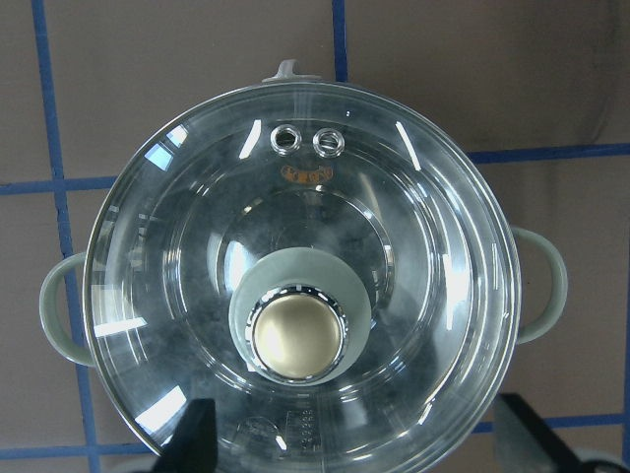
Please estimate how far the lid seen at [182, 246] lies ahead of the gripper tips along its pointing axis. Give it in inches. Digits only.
4.6
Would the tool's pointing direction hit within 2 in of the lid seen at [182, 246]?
no
